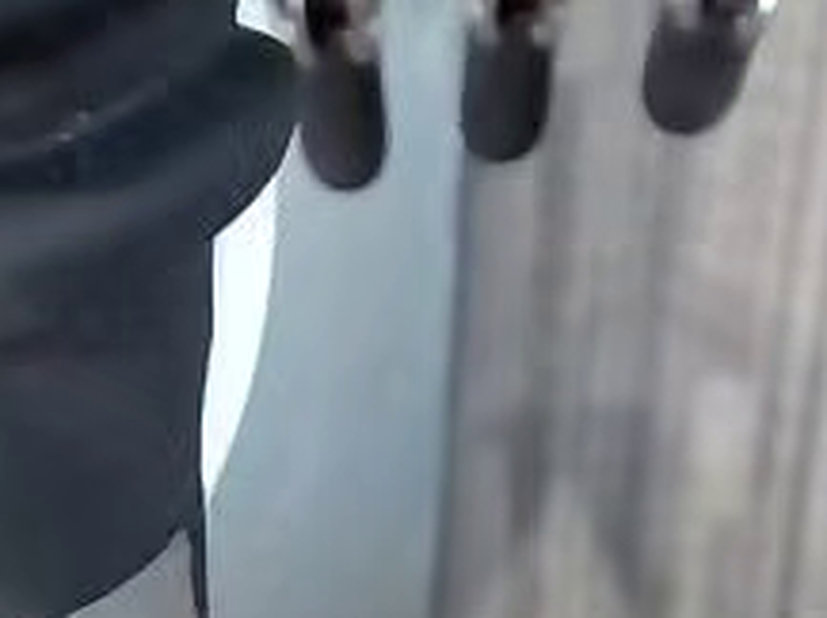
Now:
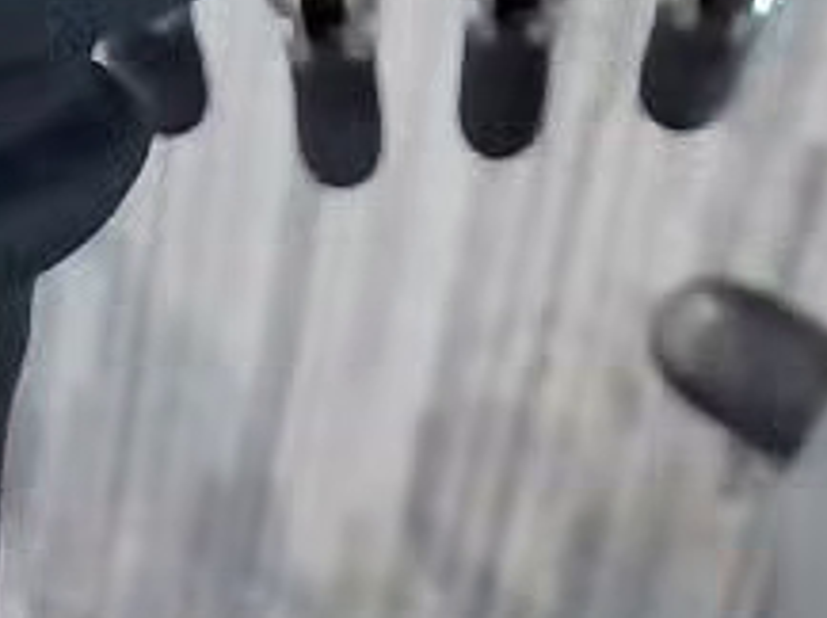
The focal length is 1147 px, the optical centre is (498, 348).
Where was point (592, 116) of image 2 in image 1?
out of view
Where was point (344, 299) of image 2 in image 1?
out of view
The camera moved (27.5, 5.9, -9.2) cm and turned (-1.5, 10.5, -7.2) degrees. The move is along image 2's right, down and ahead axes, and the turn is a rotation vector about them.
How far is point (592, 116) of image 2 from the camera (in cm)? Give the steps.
In image 1: out of view, so can't triangulate
Depth by eye ≈ 63.0 cm
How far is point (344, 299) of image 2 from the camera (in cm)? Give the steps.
In image 1: out of view, so can't triangulate
Depth by eye ≈ 68.6 cm
